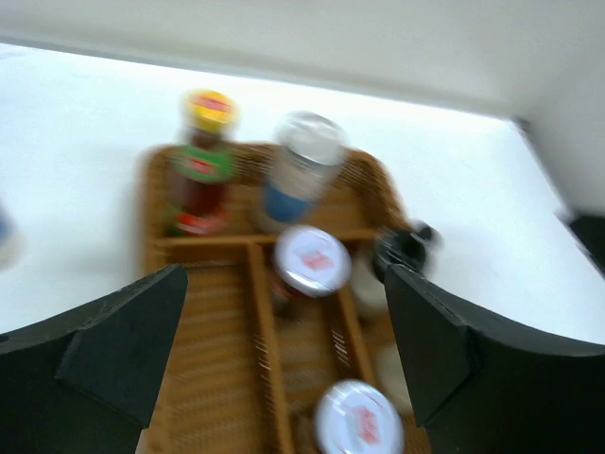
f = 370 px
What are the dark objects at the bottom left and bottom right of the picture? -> They are the two black fingers of the gripper.
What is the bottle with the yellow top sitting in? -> It is sitting in a compartment of the brown wooden tray.
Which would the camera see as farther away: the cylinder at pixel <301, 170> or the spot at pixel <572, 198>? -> The spot at pixel <572, 198>.
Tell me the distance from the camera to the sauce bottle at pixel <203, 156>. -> 11.3 in.
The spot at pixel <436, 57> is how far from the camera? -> 25.3 in.
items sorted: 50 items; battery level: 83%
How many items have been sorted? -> 50 items have been sorted.
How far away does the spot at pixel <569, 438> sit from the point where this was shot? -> 2.1 in.
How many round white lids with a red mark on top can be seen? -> There are two round white lids with a red mark.
